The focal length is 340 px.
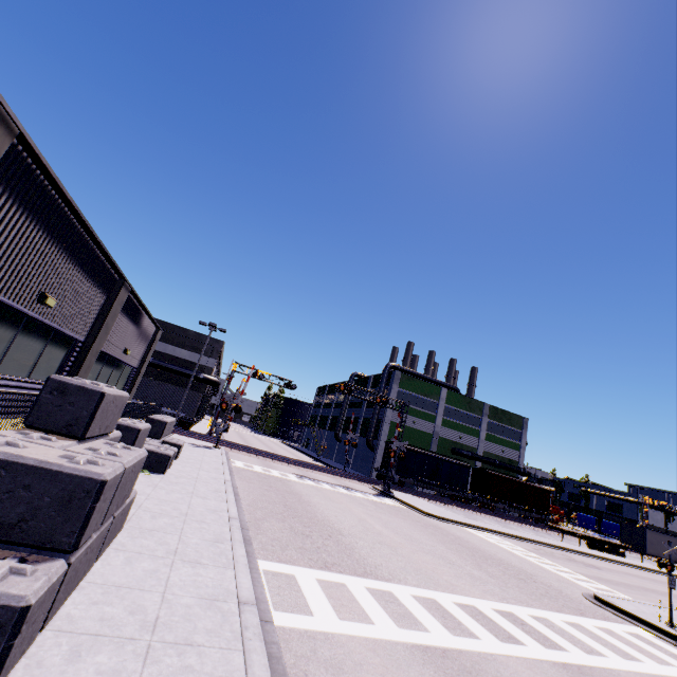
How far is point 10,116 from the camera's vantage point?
532cm

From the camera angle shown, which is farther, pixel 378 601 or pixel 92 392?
pixel 378 601

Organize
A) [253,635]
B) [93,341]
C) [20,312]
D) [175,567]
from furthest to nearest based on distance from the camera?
[93,341], [20,312], [175,567], [253,635]

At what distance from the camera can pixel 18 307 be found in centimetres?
748

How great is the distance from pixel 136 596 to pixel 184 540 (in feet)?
9.08

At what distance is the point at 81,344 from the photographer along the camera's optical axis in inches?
438

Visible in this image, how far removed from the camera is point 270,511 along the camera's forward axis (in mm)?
13922

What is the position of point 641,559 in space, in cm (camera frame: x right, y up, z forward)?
(3606, -2625, 4028)

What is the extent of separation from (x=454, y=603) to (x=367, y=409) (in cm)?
4393

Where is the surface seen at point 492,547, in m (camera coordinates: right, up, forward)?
(9.28, -12.59, 20.41)

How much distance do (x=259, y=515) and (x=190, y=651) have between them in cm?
884

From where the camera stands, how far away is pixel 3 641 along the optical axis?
10.5 ft

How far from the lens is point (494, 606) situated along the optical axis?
10.3 metres

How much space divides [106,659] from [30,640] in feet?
2.74

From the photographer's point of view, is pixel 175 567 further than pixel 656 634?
No

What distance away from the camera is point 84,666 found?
3770mm

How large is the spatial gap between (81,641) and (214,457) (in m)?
19.7

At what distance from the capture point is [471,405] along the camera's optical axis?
51938 mm

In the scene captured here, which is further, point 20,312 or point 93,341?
point 93,341

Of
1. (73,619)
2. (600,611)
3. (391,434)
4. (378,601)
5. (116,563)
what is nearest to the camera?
(73,619)

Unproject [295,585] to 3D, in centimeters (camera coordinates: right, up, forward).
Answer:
(-100, -575, 788)

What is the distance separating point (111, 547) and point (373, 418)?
1658 inches

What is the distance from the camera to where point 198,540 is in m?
8.18
